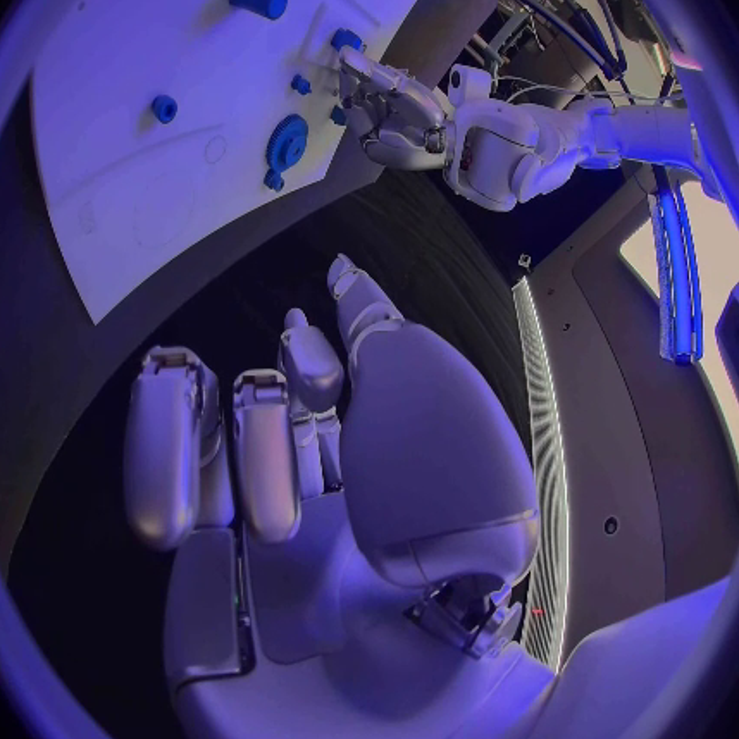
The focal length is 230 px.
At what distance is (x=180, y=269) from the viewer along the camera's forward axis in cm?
20.4

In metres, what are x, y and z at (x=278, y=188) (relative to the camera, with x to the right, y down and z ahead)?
(-0.112, -0.178, 0.238)

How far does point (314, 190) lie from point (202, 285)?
254mm

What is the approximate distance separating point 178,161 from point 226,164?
5.8 cm

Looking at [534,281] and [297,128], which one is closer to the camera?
[297,128]

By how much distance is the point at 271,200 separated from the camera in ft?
0.898

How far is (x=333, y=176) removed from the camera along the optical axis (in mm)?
409

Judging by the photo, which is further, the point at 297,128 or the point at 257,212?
the point at 257,212

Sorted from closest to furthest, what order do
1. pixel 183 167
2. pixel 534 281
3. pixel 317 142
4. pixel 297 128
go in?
1. pixel 183 167
2. pixel 297 128
3. pixel 317 142
4. pixel 534 281

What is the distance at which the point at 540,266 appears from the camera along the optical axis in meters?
2.469

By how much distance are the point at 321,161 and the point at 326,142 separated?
0.033 metres

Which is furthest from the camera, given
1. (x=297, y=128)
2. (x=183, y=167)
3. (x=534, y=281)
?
(x=534, y=281)

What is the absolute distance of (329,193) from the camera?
0.459m

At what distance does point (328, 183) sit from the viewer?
0.413 m

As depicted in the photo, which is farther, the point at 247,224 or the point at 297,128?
the point at 247,224

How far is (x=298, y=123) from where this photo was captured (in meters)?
0.192

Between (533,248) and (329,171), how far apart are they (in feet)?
10.322

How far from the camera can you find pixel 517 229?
2.364m

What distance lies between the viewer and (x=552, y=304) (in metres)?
1.996

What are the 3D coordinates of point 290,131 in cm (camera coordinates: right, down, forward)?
(-8.5, -20.7, 19.1)

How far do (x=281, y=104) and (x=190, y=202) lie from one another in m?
0.120

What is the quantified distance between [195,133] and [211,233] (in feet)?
0.355

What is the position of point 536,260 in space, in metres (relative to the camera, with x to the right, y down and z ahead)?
(2.221, -1.113, 2.480)
